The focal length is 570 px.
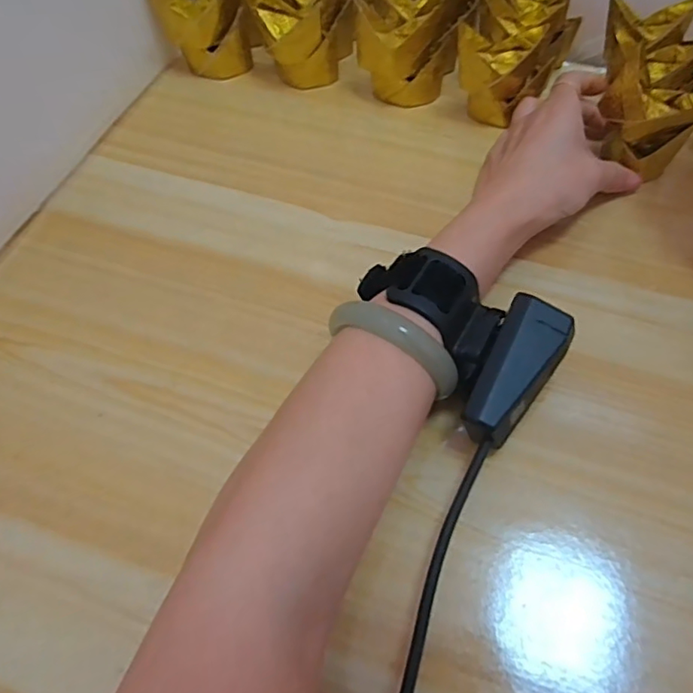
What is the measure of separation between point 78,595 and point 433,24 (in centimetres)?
37.6

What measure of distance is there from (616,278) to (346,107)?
0.230 meters

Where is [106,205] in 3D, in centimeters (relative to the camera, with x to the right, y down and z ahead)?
(-15.3, -9.5, 38.1)

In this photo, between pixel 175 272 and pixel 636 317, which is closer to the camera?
pixel 636 317

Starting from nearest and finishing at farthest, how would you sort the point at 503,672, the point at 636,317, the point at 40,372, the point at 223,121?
the point at 503,672
the point at 636,317
the point at 40,372
the point at 223,121

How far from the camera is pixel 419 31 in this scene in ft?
1.180

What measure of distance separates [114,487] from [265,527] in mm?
132

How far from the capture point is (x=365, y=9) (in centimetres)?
36.4

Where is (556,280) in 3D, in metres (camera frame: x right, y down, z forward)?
(0.124, -0.041, 0.315)

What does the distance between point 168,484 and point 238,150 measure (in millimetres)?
228

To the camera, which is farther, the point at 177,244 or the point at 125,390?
the point at 177,244

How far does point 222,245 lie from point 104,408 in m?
0.112

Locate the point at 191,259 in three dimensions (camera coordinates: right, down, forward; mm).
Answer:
(-90, -56, 351)

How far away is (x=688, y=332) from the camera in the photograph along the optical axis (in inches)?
11.40

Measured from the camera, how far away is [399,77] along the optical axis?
1.250 ft

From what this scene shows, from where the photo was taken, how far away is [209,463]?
0.289m

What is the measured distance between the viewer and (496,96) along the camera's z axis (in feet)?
1.173

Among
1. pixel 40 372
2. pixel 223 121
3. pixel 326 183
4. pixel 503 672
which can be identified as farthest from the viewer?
pixel 223 121

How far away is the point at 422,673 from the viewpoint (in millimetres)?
238

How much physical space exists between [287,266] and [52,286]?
13.9 cm

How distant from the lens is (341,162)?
37.5 cm

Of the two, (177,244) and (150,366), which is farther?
(177,244)

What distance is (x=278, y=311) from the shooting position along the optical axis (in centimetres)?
32.5
